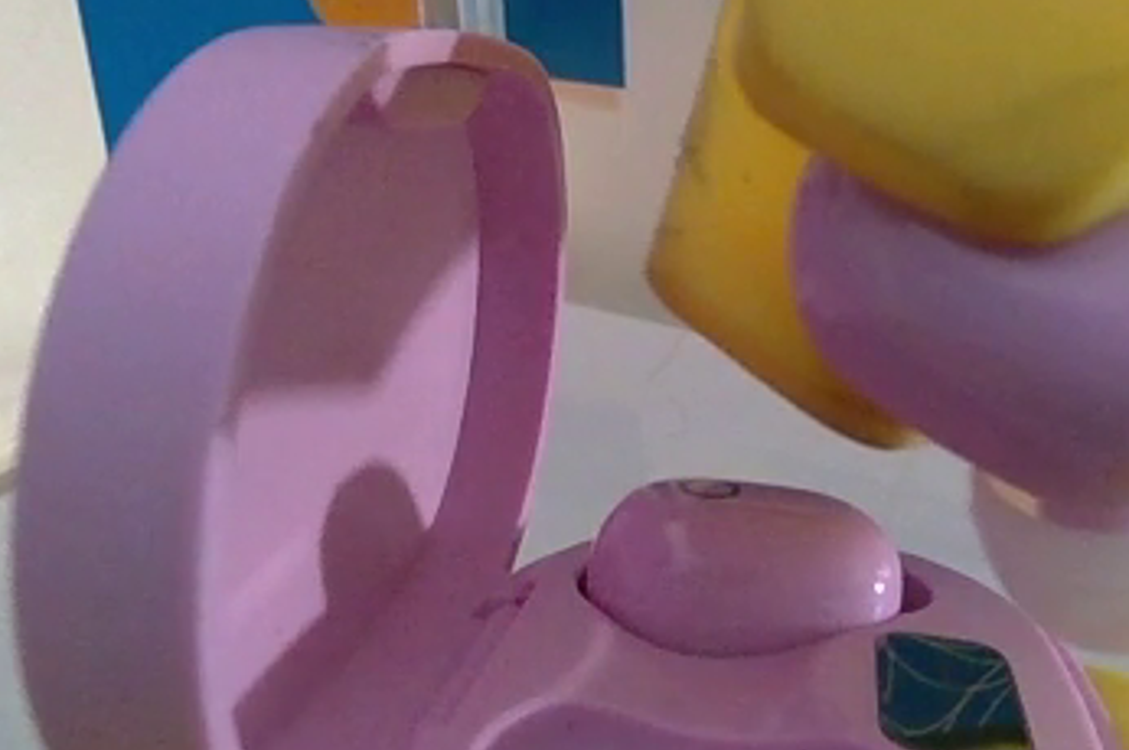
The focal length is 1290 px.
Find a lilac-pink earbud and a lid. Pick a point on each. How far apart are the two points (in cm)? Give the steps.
Lilac-pink earbud: at (703, 565), depth ≈ 8.2 cm
Lid: at (292, 392), depth ≈ 6.6 cm
Offset in the image plane ≈ 2.4 cm
Depth offset = 8.2 - 6.6 = 1.6 cm
Straight-line distance = √(offset in the image plane² + depth offset²) = √(2.4² + 1.6²) = 2.9 cm
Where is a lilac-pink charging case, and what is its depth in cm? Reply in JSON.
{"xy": [292, 647], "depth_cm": 6.9}
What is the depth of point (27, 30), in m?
0.622
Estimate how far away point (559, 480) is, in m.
0.642
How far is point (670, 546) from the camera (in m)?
0.083
